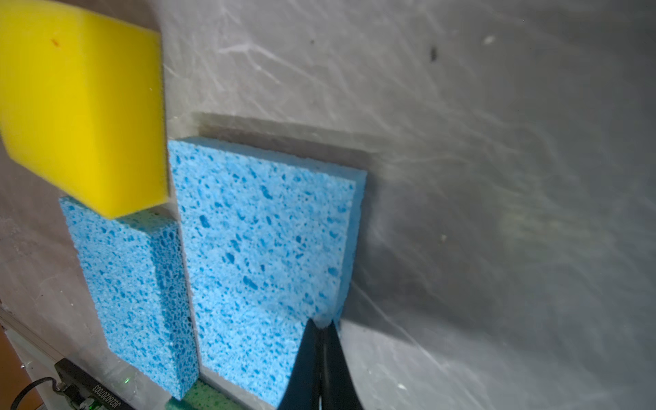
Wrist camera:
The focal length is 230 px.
- What's the distance to the spot at x=561, y=289 from the camera position?
- Close to 2.7 inches.
- camera to the spot at x=569, y=70 distance pls
- 2.1 inches.
- Measure the straight-line distance from the spot at x=338, y=265 to the spot at x=491, y=195.
- Around 2.0 inches.
